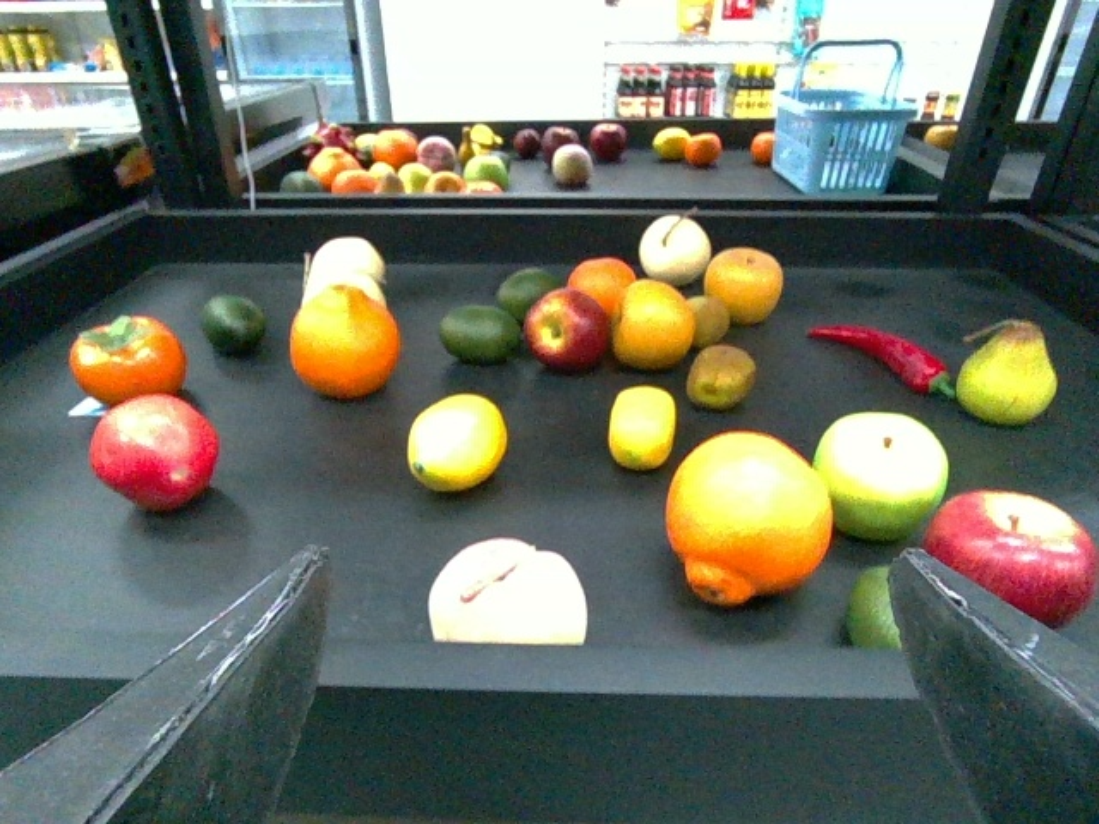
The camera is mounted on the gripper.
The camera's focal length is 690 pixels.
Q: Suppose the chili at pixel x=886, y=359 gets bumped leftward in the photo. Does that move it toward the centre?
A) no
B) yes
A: B
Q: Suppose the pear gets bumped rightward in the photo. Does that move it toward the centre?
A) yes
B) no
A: B
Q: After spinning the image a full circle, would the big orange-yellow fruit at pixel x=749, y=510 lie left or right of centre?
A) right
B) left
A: A
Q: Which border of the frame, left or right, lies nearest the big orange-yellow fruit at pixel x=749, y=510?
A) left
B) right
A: B
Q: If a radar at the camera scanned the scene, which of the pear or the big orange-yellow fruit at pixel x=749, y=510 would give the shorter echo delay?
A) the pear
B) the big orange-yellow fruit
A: B
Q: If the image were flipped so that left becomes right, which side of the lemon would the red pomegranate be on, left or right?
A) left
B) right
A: B
